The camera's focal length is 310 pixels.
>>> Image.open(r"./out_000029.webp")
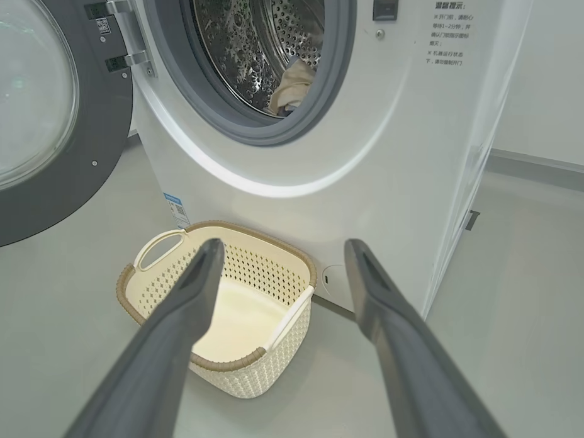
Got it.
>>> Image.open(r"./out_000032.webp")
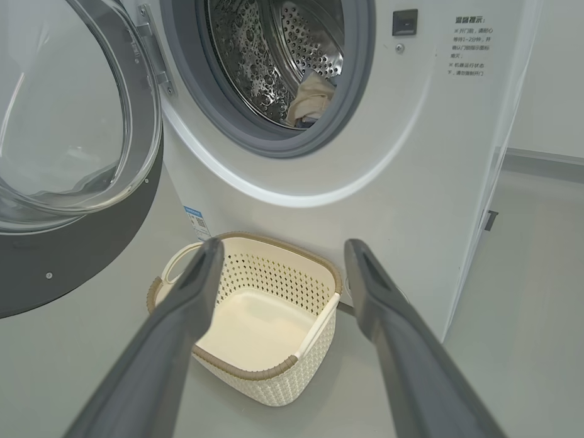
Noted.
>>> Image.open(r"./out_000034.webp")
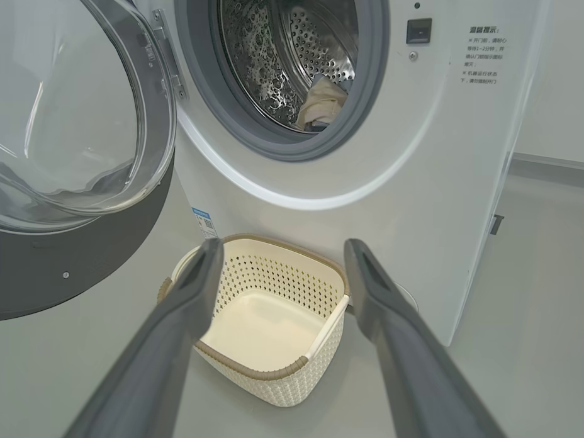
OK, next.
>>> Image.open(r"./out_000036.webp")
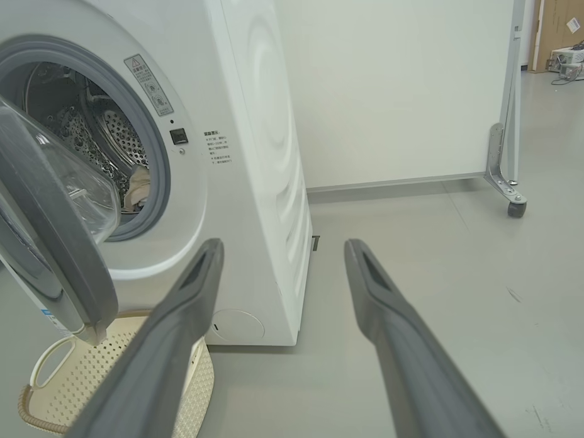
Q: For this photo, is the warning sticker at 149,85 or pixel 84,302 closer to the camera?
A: pixel 84,302
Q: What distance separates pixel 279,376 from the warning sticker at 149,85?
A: 537 mm
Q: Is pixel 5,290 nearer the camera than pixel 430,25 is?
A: no
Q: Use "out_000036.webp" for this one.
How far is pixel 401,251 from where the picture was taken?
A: 877 mm
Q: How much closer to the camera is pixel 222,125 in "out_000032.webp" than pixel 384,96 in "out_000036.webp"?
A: 473 mm
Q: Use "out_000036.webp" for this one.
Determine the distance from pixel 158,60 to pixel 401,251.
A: 735 mm
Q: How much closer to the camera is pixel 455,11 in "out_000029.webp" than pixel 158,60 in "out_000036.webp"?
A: 119 mm
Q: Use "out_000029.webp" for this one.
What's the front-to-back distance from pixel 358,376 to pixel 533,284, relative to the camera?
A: 129 mm
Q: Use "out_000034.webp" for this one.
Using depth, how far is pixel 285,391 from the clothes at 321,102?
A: 451 mm
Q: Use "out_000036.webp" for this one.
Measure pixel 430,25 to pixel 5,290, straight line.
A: 1639 mm
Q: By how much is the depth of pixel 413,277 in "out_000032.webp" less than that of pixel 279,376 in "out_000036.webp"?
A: 134 mm
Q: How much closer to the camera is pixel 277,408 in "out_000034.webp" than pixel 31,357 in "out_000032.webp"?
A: 101 mm
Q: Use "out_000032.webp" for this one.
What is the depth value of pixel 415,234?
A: 411 mm
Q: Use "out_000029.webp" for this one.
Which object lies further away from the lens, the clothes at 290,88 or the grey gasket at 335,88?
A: the clothes
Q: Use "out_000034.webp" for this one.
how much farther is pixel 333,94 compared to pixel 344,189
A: 75 mm
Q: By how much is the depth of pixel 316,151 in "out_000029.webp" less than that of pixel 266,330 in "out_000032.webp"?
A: 138 mm
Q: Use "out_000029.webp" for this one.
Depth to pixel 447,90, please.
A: 293 mm
